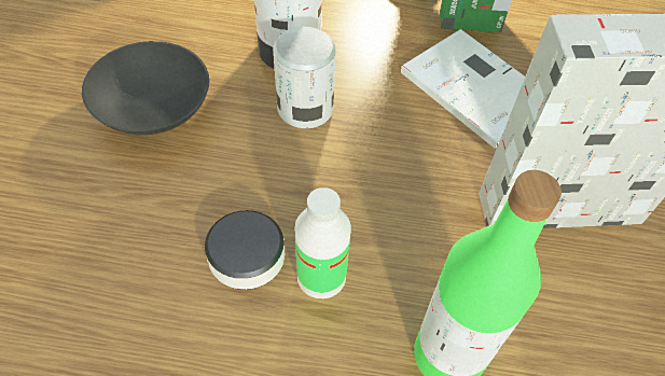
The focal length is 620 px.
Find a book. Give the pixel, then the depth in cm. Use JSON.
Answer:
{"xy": [468, 83], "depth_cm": 84.6}

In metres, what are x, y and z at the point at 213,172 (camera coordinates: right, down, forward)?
(-0.145, -0.018, 0.762)

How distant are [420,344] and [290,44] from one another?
37.6cm

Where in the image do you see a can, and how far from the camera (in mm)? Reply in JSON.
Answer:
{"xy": [245, 249], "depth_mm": 662}

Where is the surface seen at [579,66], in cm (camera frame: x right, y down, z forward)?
(20.5, -10.1, 50.9)

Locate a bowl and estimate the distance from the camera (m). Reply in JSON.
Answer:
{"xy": [146, 87], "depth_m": 0.834}

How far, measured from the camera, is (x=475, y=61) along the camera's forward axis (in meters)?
0.871

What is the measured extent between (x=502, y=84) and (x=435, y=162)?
16.3 cm

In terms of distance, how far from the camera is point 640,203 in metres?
0.695

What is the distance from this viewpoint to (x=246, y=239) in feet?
2.195

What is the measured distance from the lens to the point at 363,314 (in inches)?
25.98

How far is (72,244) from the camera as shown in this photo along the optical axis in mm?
700

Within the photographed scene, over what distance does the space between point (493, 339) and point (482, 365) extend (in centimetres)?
7.3

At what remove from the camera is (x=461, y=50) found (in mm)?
884

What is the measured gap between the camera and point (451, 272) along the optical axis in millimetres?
478

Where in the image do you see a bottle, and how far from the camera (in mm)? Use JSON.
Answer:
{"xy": [322, 245], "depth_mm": 580}

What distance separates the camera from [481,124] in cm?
80.4
